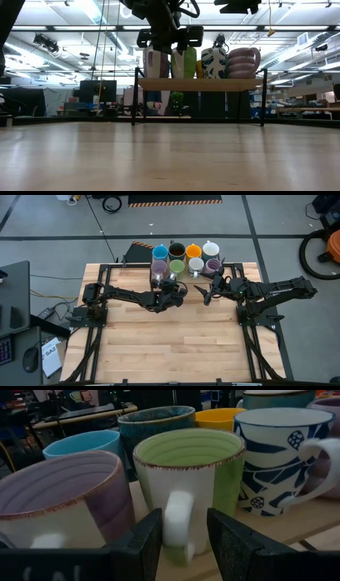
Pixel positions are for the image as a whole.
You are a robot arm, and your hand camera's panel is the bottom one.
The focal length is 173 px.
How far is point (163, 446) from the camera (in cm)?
16.9
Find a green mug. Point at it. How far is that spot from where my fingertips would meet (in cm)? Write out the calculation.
Where the fingertips would meet: pixel (187, 517), depth ~ 11.0 cm
Green mug: pixel (192, 480), depth ~ 11.6 cm
Forward = object depth - fingertip depth = 11.6 - 11.0 = 0.6 cm
Right of the fingertips ~ 0.4 cm
Down from the fingertips ~ -2.3 cm
Distance = sqrt(forward**2 + right**2 + down**2) = sqrt(0.6**2 + 0.4**2 + (-2.3)**2) = 2.4 cm
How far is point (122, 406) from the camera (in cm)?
238.0
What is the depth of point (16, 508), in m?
0.121
